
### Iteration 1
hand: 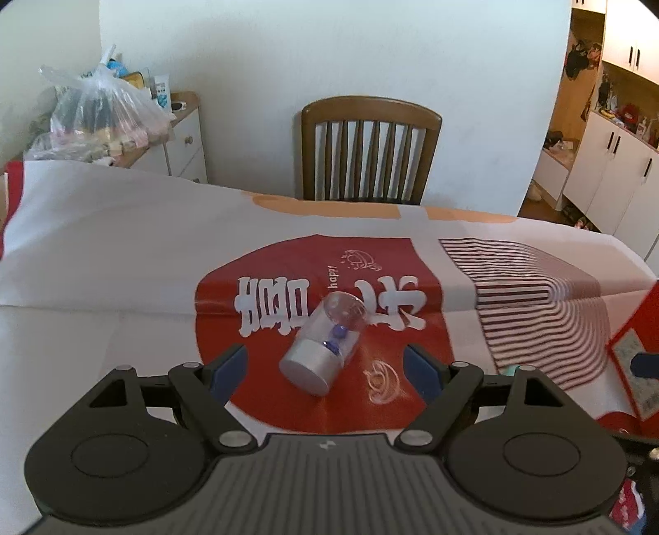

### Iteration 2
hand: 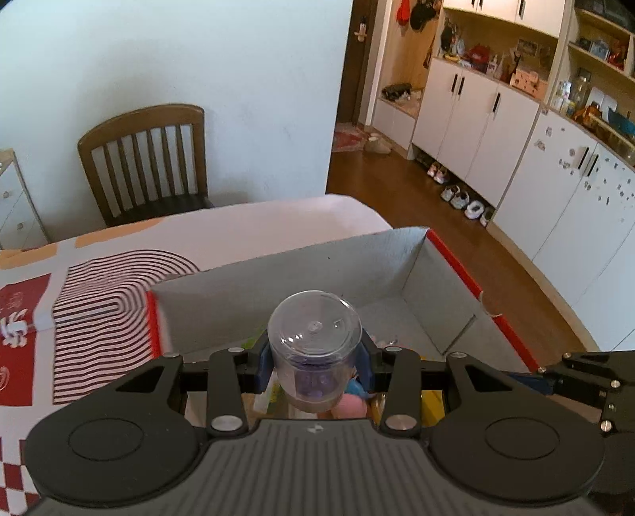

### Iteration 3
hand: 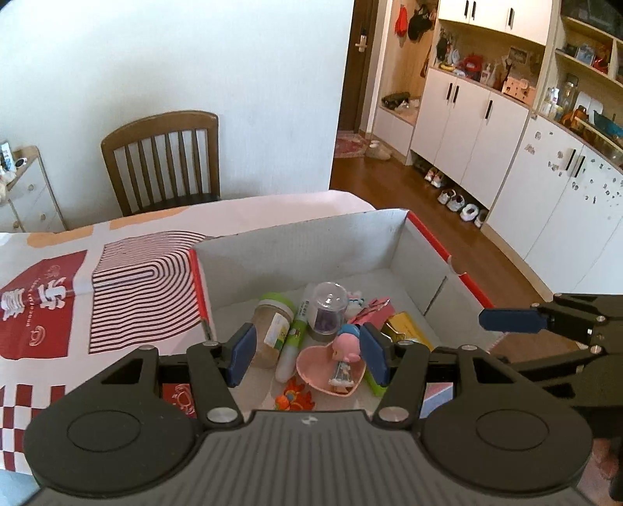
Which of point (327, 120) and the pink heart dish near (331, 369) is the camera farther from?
point (327, 120)

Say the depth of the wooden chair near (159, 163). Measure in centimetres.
98.1 centimetres

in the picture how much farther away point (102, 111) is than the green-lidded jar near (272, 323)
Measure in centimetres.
44.7 centimetres

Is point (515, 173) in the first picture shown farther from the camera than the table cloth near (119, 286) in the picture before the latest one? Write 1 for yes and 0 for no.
1

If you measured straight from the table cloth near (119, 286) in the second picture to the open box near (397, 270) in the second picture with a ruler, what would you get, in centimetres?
33.3 centimetres

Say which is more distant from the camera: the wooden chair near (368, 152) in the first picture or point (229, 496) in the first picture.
the wooden chair near (368, 152) in the first picture

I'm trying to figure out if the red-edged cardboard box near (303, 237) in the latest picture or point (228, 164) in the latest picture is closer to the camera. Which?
the red-edged cardboard box near (303, 237) in the latest picture

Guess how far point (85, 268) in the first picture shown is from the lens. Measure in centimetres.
26.9 centimetres

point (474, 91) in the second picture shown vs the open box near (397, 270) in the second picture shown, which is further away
point (474, 91) in the second picture shown

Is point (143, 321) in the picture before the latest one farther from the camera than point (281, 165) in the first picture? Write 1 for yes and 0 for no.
0

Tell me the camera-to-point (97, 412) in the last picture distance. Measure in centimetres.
4.9 centimetres

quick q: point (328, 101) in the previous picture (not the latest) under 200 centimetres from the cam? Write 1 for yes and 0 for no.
1

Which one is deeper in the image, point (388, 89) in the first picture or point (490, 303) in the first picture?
point (388, 89) in the first picture

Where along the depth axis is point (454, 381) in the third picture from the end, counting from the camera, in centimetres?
8.9 centimetres

